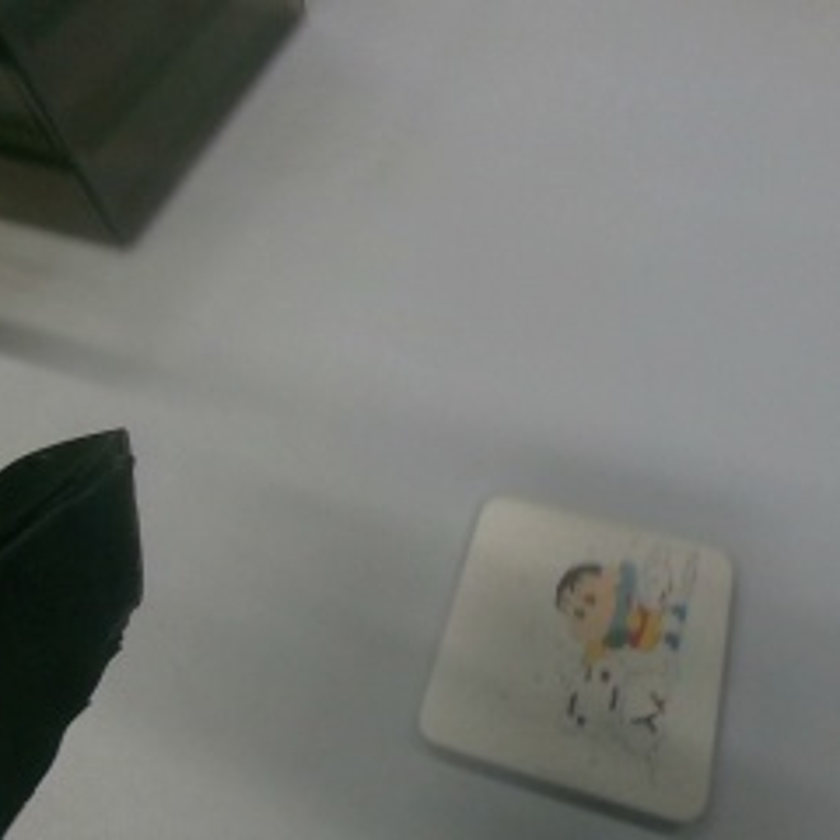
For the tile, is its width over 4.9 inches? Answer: No.
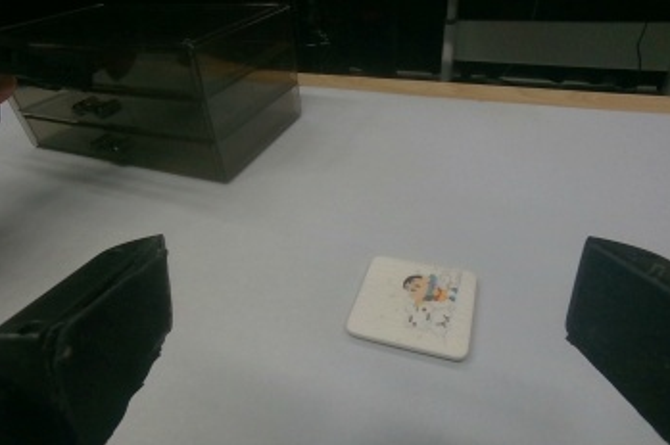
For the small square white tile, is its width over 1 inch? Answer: Yes.
